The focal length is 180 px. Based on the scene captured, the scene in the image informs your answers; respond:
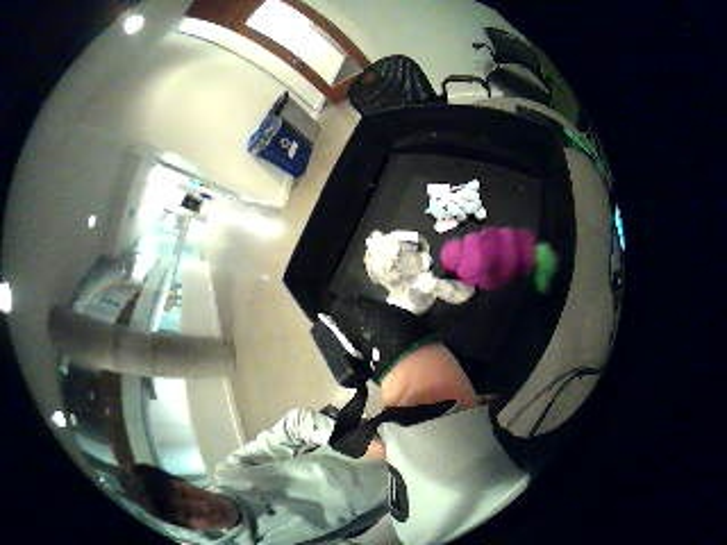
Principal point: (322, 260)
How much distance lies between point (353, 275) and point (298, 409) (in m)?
0.486

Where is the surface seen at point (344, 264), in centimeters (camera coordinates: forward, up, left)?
(41.0, -0.9, -5.1)

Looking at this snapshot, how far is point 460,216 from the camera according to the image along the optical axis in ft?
0.800

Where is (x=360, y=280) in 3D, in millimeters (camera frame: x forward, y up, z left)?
(373, -43, -81)

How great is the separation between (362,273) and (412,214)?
0.160m

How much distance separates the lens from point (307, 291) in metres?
0.364

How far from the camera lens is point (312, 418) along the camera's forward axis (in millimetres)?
414

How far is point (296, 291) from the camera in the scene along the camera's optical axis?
0.340 meters

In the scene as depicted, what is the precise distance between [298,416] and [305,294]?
432 mm

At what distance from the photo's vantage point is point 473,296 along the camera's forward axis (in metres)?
0.214

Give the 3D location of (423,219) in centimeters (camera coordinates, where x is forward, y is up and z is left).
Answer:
(30.2, 7.9, -19.2)

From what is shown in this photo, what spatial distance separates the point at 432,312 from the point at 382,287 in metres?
0.107

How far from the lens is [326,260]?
39.3cm

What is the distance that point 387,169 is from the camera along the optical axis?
382 millimetres

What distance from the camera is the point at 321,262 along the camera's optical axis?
0.390 m

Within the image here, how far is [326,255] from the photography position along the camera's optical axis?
1.276ft
